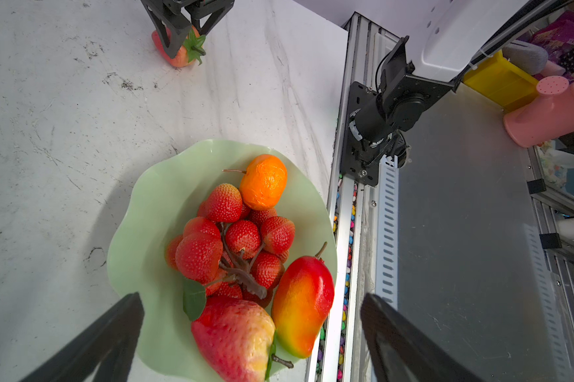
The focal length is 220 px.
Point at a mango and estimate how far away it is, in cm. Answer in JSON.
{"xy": [302, 305], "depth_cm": 19.8}
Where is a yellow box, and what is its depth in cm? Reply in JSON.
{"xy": [498, 79], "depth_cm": 56.0}
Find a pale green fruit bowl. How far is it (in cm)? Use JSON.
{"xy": [155, 226], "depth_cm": 22.9}
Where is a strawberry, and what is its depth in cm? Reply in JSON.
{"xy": [175, 52], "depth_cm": 29.0}
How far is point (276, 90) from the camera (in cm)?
38.7
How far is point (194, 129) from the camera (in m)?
0.32
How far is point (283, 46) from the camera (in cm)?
42.6
